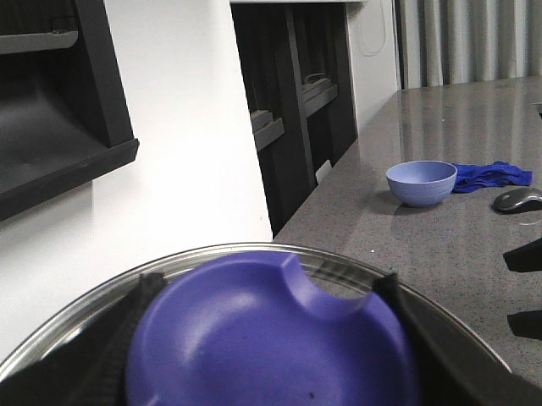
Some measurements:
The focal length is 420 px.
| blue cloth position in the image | (x=491, y=175) |
